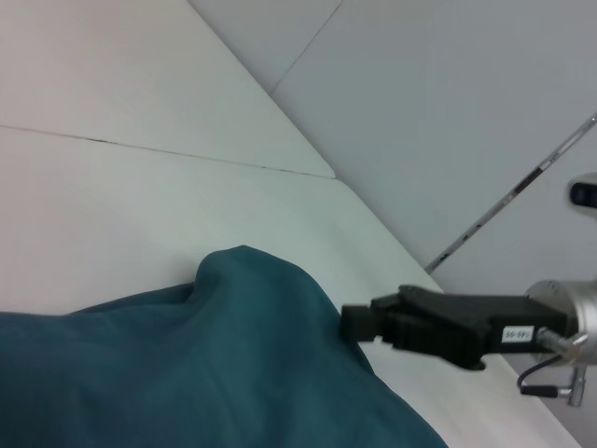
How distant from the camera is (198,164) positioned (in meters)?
0.547

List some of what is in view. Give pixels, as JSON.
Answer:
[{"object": "shirt", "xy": [215, 364]}]

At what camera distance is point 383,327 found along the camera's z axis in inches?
16.68

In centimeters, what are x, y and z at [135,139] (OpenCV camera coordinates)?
(-13.6, -7.7, 49.7)

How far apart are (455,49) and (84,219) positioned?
1.976ft

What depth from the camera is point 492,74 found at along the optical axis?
0.767 m

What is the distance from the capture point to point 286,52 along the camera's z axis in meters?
0.920

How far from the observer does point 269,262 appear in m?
0.438

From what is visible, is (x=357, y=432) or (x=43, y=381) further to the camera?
(x=357, y=432)

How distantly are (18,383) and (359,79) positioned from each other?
710 mm

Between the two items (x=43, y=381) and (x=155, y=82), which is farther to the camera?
(x=155, y=82)

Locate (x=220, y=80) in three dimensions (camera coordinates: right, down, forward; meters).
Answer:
(-0.100, -0.207, 0.798)

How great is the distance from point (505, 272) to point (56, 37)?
0.610m

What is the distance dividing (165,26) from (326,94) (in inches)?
10.07

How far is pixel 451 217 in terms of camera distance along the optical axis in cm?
80.4

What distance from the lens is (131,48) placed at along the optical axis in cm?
65.2

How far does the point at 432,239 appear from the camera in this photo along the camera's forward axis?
81.7 cm

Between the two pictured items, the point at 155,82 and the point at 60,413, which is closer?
the point at 60,413
